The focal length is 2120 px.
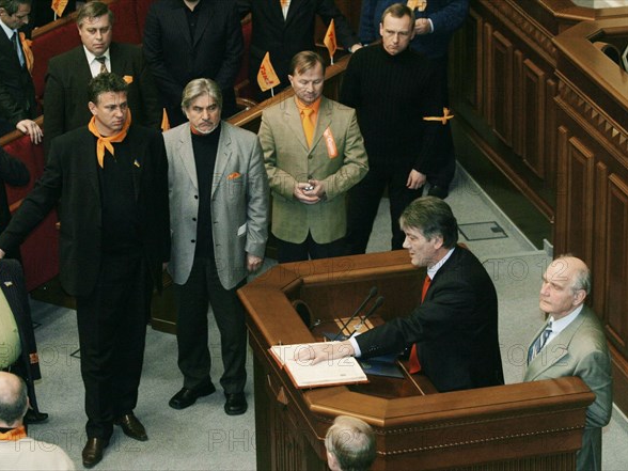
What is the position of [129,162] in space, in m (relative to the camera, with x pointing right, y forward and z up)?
(-0.82, 9.43, 0.32)

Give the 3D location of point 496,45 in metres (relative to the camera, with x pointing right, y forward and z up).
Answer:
(1.15, 13.46, 1.20)

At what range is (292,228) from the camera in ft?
35.1

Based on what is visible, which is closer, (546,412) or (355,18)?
(546,412)

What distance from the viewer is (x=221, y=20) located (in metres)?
11.8

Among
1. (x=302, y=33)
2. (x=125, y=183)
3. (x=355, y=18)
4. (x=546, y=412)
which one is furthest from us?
(x=355, y=18)

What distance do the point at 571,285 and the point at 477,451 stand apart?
0.83 metres

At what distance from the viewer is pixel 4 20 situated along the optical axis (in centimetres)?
1186

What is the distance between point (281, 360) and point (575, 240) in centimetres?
357

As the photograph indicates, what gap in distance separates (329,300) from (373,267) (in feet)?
0.75

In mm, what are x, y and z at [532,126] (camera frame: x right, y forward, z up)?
(1329, 12926, 663)

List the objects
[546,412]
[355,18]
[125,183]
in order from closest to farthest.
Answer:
[546,412], [125,183], [355,18]

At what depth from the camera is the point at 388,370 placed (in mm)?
8205

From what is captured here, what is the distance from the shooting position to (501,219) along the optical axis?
13238 mm

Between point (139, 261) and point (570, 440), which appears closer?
point (570, 440)

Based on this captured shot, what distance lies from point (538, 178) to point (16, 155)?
3.28 metres

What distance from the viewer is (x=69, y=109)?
1090 cm

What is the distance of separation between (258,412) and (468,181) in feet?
17.9

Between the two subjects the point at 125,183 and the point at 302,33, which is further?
the point at 302,33

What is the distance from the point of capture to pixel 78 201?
935cm

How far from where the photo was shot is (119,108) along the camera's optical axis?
30.4 ft

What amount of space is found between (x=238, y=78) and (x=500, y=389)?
756 centimetres

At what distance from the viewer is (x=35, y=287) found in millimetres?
12075
